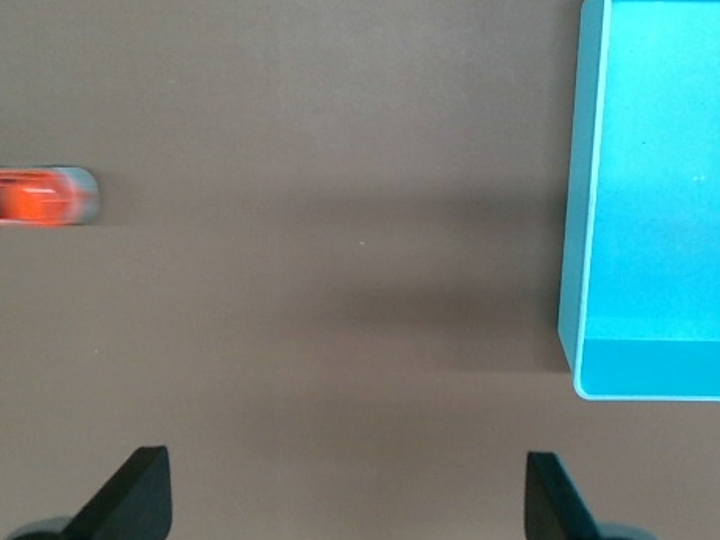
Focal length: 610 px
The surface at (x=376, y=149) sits 52.7 cm from the camera.
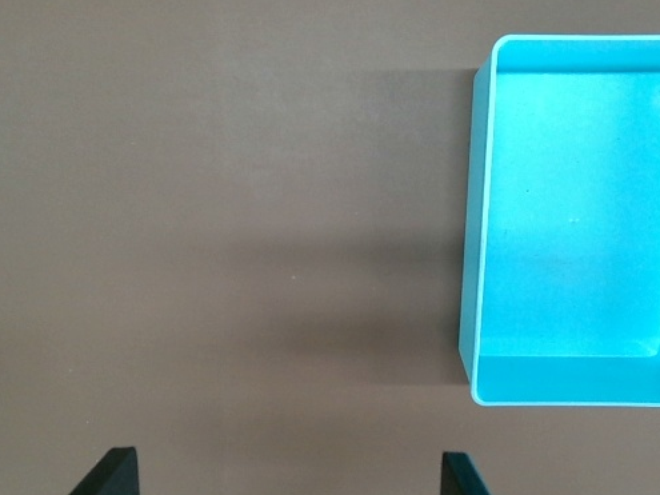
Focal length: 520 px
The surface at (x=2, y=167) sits 54.9 cm from the camera.
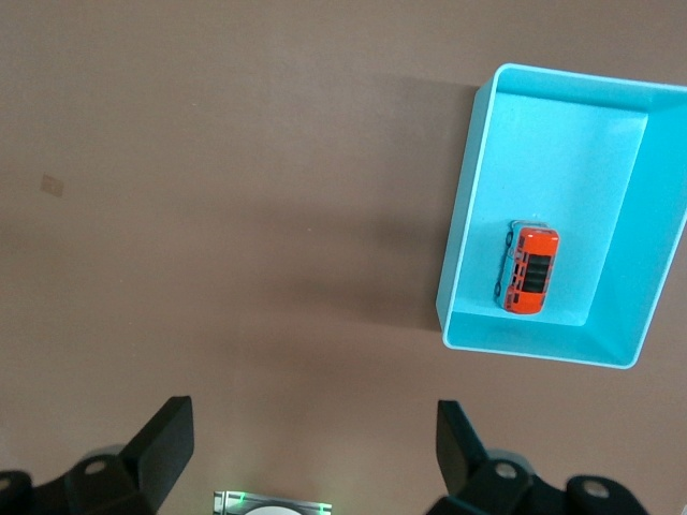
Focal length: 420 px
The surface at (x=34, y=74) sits 52.1 cm from the camera.
